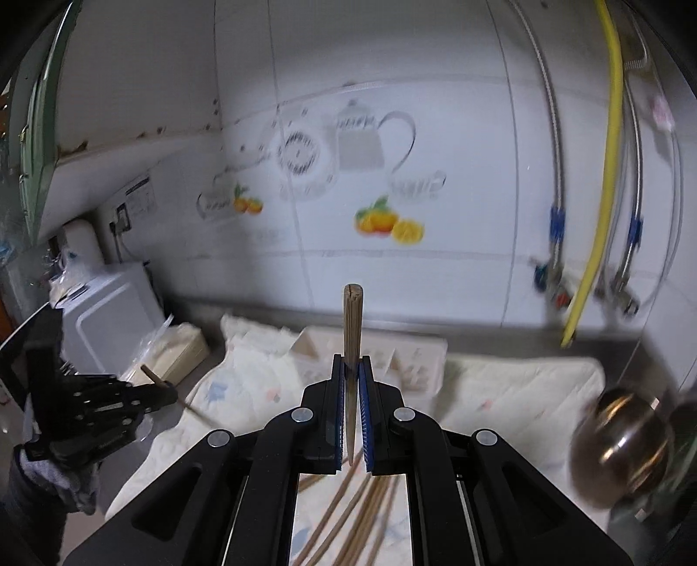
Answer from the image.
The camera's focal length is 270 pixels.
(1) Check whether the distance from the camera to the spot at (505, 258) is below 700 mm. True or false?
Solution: true
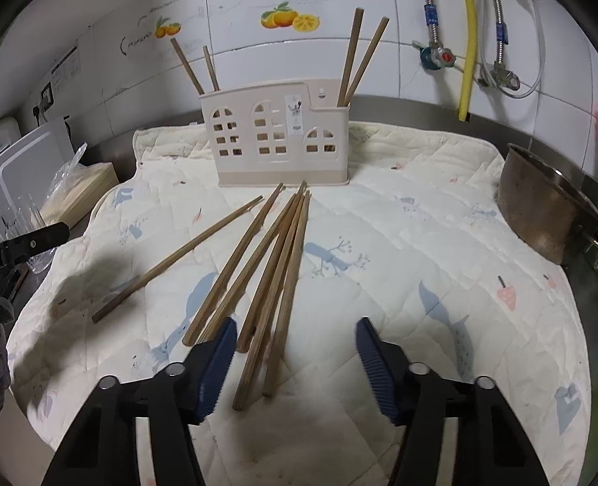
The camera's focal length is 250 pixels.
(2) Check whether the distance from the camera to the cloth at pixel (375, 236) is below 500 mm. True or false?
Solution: true
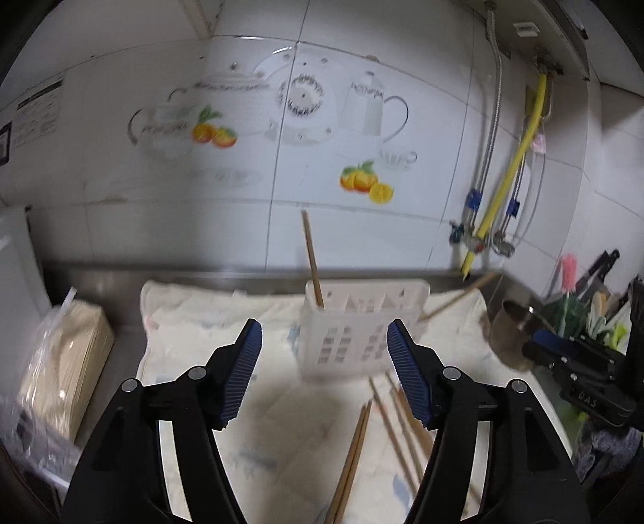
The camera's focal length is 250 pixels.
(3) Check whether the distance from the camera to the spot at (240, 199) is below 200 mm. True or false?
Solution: false
